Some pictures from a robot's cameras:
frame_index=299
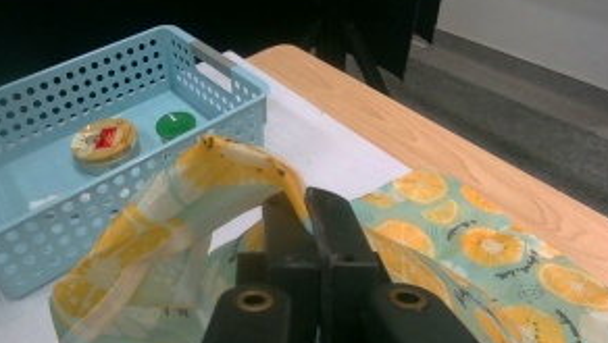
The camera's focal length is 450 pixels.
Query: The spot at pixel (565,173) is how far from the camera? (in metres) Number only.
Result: 1.35
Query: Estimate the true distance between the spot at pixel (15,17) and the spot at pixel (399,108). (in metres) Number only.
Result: 0.74
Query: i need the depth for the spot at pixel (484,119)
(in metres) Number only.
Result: 1.55
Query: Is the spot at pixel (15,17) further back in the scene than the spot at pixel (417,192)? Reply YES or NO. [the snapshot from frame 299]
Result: YES.
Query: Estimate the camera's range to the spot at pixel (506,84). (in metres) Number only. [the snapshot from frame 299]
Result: 1.69
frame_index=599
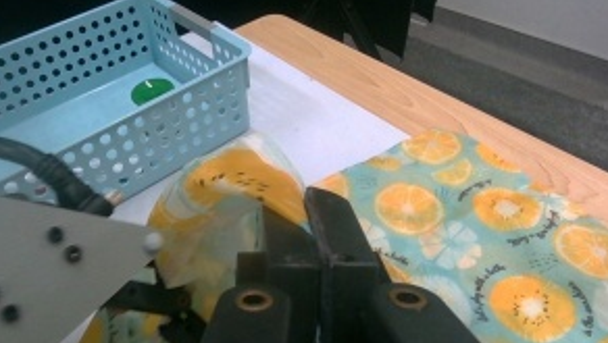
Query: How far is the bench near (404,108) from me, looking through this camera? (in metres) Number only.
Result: 0.49
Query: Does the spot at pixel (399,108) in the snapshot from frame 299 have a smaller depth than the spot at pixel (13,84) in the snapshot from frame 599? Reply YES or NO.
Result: NO.
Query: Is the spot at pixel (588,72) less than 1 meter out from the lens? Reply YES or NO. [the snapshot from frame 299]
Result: NO.
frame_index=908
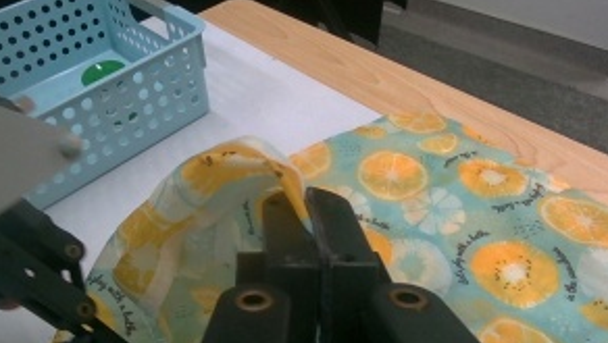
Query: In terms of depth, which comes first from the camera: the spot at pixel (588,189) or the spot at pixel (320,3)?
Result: spot at pixel (588,189)
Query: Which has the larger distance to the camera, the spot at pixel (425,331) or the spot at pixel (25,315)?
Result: spot at pixel (25,315)
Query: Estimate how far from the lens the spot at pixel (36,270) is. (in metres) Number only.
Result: 0.15
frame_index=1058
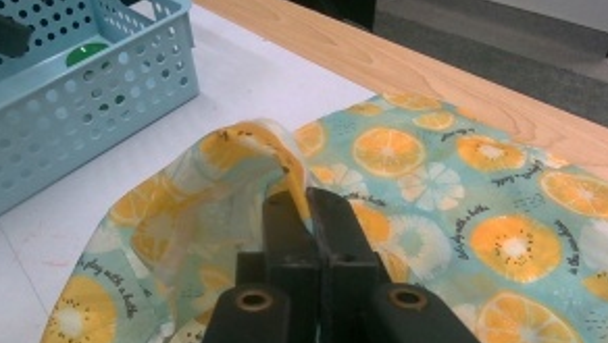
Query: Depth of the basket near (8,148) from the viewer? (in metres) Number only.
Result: 0.30
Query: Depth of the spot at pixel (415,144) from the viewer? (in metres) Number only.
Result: 0.34
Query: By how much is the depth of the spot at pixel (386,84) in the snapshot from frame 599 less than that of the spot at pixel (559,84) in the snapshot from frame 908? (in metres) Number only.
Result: 0.94
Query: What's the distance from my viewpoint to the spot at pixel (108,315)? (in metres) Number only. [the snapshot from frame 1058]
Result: 0.23
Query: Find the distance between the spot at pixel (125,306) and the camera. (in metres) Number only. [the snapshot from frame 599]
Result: 0.17
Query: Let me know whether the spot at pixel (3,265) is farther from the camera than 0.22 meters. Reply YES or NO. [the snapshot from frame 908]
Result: NO.
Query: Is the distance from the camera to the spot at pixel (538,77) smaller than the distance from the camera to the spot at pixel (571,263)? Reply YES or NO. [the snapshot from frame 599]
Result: NO.
